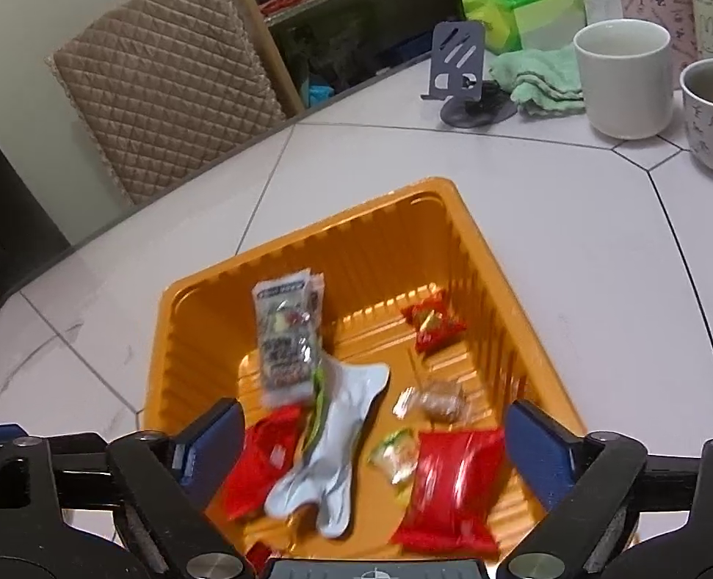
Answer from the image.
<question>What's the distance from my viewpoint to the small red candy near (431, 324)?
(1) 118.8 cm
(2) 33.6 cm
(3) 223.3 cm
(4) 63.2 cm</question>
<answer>(2)</answer>
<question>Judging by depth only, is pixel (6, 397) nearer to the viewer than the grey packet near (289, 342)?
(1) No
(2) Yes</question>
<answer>(1)</answer>
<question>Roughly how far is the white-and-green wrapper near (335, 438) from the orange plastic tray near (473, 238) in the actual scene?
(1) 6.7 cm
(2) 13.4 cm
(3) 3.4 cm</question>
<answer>(2)</answer>
